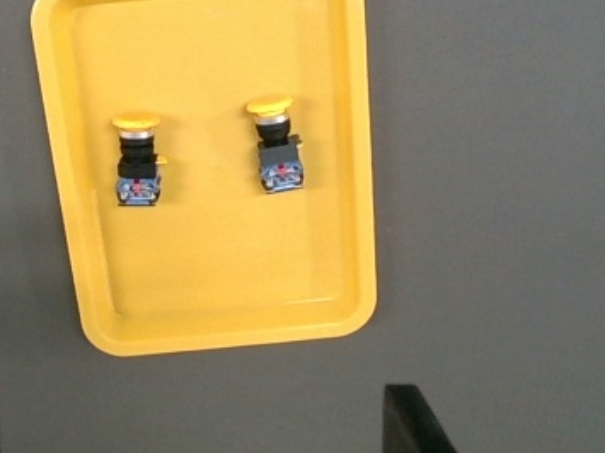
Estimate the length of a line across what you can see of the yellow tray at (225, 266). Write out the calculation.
Real size ≈ 26.3 cm
Edges: (56, 169), (368, 140)
Apparent size = sqrt((368 - 56)^2 + (169 - 140)^2) = 313 px
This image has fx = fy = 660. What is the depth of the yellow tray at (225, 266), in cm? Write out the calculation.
Distance = focal length * real size / apparent size = 660 * 26.3 / 313 = 55.5 cm
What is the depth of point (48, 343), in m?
0.631
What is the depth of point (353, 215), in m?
0.575
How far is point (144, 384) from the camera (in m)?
0.642
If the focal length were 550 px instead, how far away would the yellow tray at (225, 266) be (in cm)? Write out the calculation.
Distance = focal length * real size / apparent size = 550 * 26.3 / 313 = 46.2 cm
